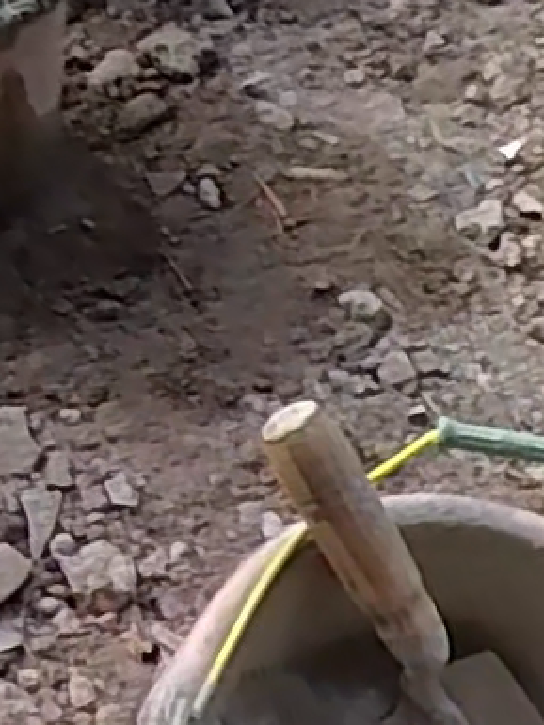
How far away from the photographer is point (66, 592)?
754 mm

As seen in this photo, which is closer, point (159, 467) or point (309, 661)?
point (309, 661)

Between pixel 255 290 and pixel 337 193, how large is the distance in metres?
0.14

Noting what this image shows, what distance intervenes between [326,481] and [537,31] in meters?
0.78

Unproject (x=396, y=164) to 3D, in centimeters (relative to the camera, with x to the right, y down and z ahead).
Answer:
(11.0, -17.6, 102.6)

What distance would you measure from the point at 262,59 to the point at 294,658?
0.66 meters

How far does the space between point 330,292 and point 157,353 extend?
0.490 feet

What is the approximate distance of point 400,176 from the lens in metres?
1.02

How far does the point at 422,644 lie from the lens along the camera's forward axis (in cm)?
55.0

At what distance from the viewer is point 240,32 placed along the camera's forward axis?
1.11m

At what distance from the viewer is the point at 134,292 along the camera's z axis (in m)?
0.92

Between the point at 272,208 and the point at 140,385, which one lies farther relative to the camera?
the point at 272,208

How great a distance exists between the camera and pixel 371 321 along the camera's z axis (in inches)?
36.02

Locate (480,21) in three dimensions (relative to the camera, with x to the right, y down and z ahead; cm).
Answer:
(21.4, -34.8, 116.9)

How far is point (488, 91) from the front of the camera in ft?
3.61

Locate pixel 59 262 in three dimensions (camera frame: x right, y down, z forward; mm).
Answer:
(-173, -81, 933)

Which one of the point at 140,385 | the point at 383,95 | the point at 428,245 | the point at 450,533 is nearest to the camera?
the point at 450,533

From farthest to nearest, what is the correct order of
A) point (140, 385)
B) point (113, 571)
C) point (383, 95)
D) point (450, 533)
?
point (383, 95)
point (140, 385)
point (113, 571)
point (450, 533)

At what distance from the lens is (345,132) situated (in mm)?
1048

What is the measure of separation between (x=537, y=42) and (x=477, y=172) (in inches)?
7.95

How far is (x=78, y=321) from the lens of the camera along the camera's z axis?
2.888 feet

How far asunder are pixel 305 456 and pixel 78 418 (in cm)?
35.2

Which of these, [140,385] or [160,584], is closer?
[160,584]
